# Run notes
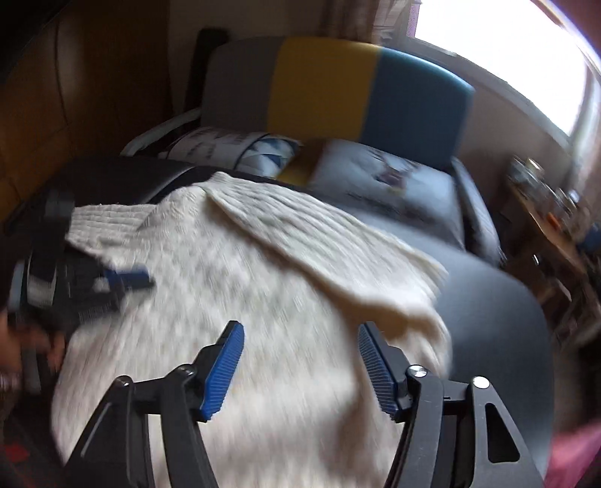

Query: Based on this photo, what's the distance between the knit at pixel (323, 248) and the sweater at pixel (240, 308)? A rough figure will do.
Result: Approximately 127 millimeters.
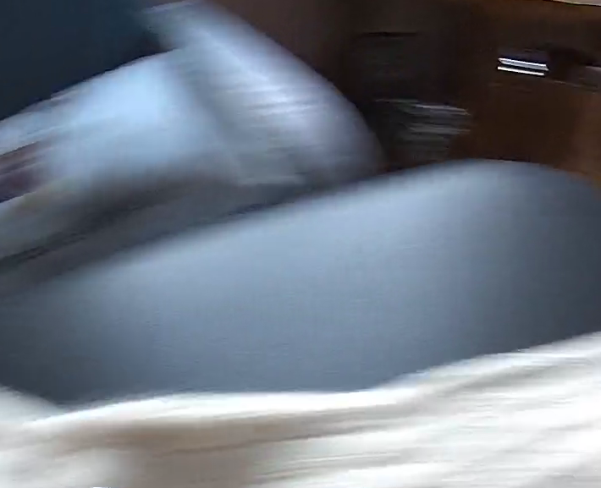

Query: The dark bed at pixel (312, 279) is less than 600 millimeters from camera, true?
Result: Yes.
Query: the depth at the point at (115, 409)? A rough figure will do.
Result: Approximately 199 millimeters.
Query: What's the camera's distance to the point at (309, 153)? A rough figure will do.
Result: Approximately 393 millimeters.
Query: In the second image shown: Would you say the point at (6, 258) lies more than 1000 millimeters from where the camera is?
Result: No.
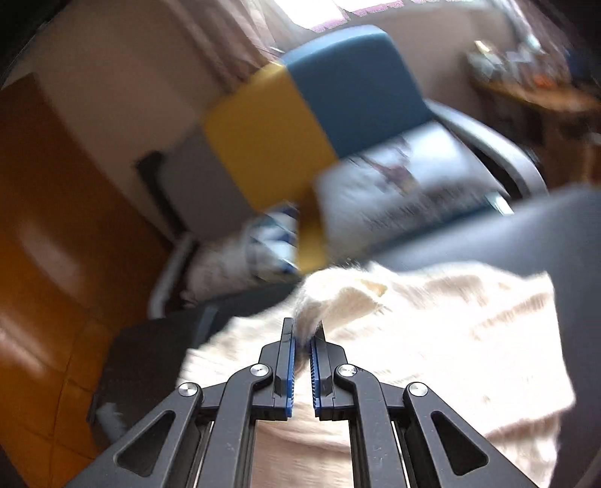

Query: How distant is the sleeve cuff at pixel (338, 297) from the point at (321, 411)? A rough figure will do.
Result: Approximately 55 millimeters.
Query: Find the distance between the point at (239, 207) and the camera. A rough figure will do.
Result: Approximately 899 millimeters.
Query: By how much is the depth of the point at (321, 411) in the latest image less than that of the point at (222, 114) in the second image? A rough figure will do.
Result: 508 millimeters.
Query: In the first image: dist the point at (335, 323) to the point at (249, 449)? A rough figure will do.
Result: Approximately 146 millimeters.
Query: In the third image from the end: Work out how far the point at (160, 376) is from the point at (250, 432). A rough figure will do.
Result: Approximately 99 millimeters.
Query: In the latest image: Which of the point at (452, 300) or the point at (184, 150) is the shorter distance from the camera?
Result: The point at (452, 300).
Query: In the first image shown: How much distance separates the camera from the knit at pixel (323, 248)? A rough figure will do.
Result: Approximately 291 millimeters.
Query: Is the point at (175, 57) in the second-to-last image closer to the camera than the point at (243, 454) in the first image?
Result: No.
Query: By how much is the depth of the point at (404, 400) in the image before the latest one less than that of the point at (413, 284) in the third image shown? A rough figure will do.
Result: 44 millimeters.
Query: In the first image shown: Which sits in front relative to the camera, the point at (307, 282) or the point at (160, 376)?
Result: The point at (160, 376).
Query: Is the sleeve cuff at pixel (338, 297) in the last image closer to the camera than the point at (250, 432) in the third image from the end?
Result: Yes.
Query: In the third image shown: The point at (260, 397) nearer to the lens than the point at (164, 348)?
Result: Yes.
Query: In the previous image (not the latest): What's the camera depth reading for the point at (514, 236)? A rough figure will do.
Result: Approximately 269 millimeters.
